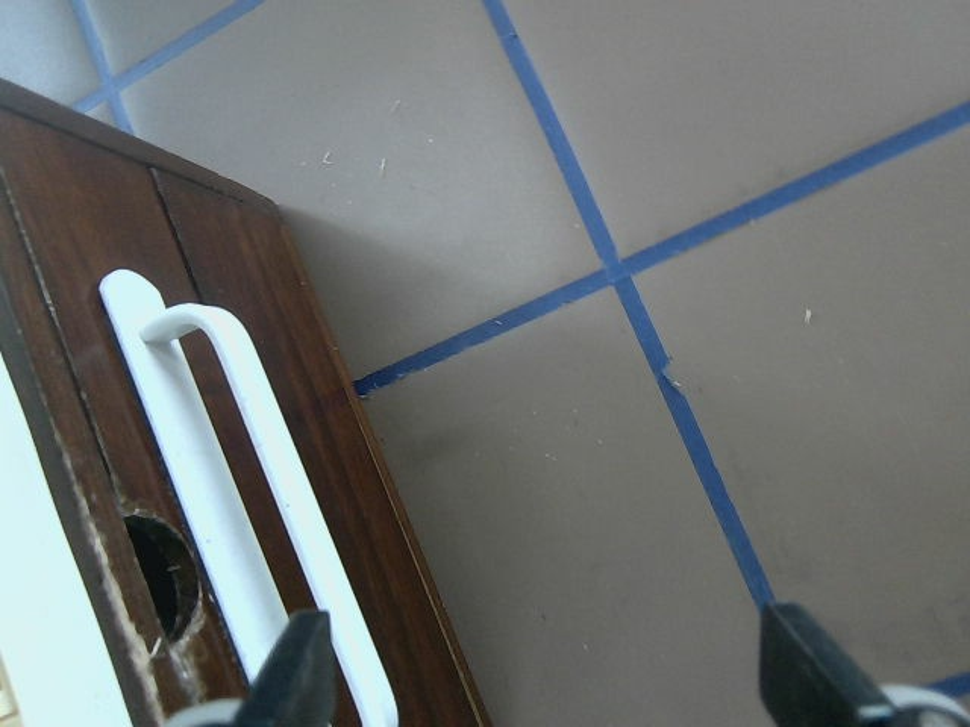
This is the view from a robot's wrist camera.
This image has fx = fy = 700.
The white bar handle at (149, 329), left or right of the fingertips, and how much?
12.7 centimeters to the left.
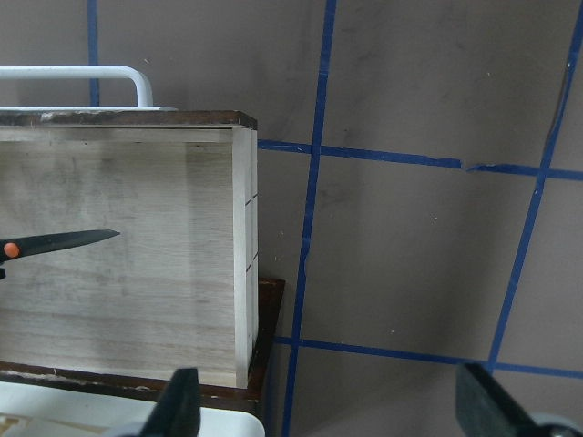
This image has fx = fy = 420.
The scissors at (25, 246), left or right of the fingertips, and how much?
19.5 centimeters to the left.
